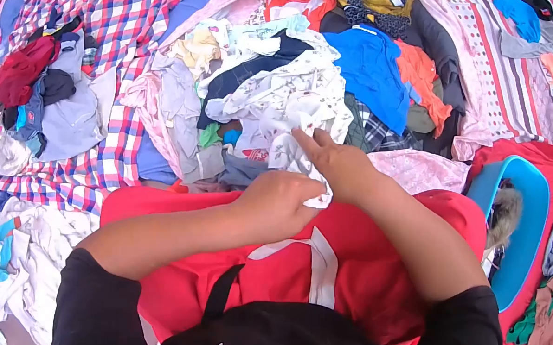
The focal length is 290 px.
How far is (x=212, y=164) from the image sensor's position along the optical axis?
32.87 inches

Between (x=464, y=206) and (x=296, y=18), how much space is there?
2.655 ft

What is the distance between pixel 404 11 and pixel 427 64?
0.224 metres

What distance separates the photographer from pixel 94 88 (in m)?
0.983

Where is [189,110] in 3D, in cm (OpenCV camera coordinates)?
(-28.7, -20.9, 90.2)

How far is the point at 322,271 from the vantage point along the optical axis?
0.528 m

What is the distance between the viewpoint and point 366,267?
461 mm

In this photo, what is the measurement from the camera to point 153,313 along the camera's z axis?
16.14 inches

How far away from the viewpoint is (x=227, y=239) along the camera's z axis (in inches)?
12.87

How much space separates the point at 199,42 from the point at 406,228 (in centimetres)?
85.7

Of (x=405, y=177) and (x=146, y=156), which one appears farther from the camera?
(x=146, y=156)

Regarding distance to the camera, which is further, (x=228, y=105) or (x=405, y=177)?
(x=228, y=105)

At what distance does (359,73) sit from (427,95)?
0.682ft

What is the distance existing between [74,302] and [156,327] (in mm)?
213

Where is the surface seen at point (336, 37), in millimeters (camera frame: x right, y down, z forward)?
(197, -430, 822)

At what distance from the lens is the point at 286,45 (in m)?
0.773

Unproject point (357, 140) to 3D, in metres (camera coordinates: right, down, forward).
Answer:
(0.204, -0.079, 0.693)

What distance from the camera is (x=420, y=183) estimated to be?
0.666 m

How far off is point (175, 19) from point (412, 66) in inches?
36.26

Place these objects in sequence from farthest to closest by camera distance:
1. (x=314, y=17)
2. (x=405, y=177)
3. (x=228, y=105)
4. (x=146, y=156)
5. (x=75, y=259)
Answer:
(x=146, y=156)
(x=314, y=17)
(x=228, y=105)
(x=405, y=177)
(x=75, y=259)

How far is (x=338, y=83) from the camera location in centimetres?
67.6

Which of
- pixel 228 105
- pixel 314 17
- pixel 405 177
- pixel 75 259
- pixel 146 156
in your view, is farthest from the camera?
pixel 146 156

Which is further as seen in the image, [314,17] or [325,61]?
[314,17]
